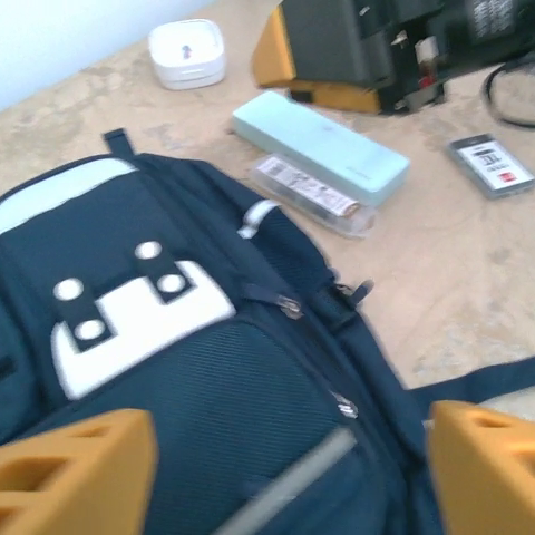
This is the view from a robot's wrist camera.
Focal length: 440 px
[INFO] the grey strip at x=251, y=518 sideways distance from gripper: Left: 1.7 centimetres
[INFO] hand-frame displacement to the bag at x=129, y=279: Left: 10.9 centimetres, down: 7.0 centimetres and forward: 19.7 centimetres
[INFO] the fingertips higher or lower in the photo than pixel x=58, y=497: Higher
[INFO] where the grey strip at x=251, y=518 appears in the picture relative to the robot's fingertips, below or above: Below
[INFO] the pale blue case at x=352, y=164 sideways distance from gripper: Right: 6.5 centimetres
